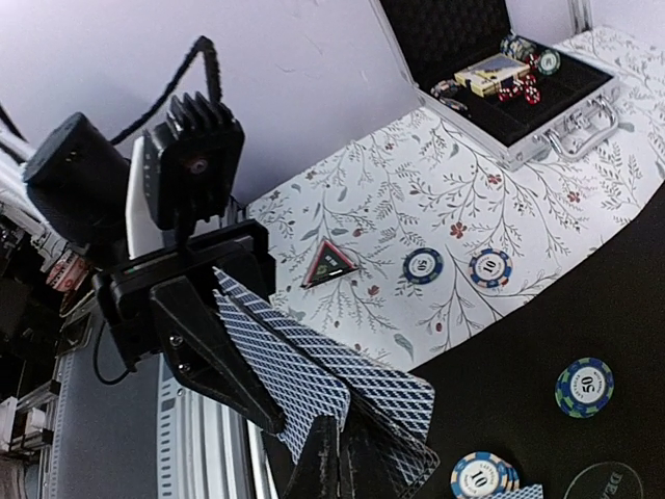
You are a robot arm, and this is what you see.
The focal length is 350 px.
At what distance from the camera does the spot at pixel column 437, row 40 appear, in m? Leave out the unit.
0.429
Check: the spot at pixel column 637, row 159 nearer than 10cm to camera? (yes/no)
No.
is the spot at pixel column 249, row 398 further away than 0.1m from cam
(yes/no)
Yes.
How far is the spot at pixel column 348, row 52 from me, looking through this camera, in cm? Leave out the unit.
46.9
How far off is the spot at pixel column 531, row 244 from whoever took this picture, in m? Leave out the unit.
0.291
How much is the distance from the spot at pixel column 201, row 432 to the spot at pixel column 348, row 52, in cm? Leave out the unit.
54.0
